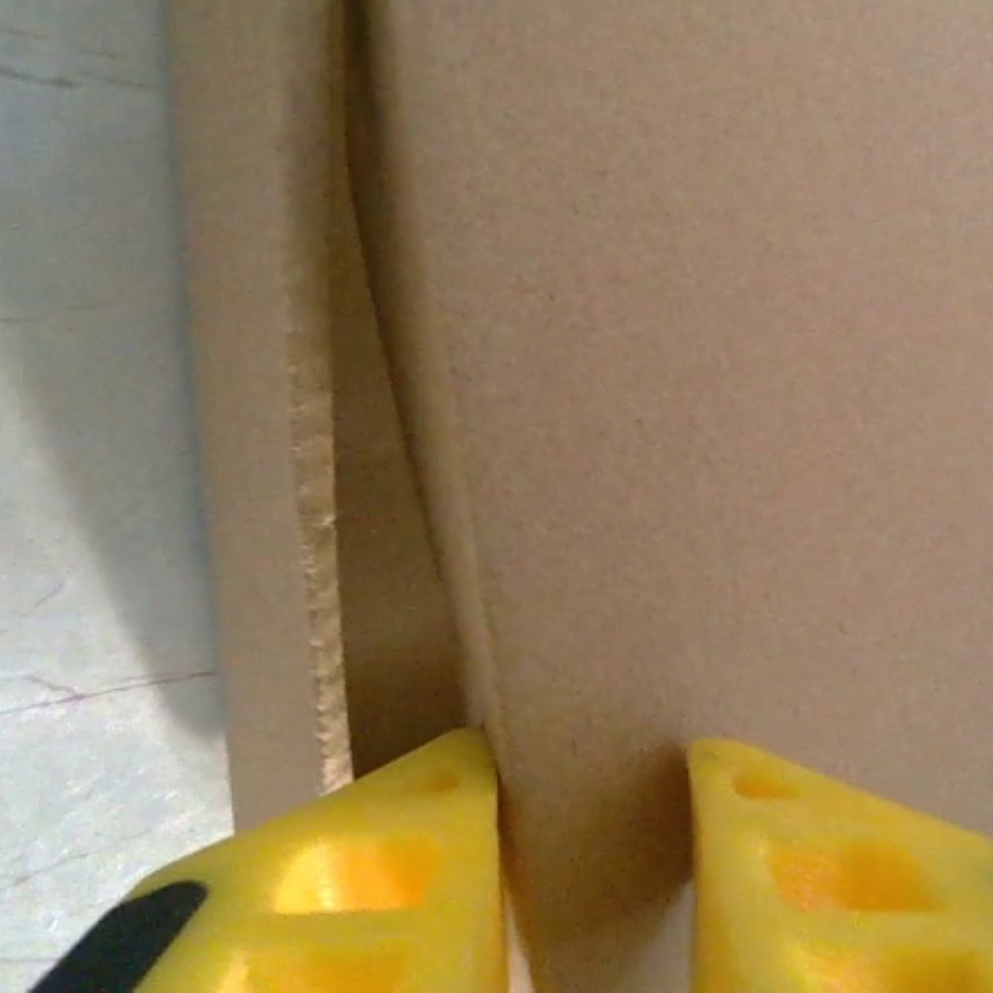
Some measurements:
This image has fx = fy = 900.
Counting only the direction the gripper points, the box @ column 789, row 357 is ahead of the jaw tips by 4.0 cm.
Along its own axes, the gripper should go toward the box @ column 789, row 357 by 2.4 cm to the right and 3.3 cm up.
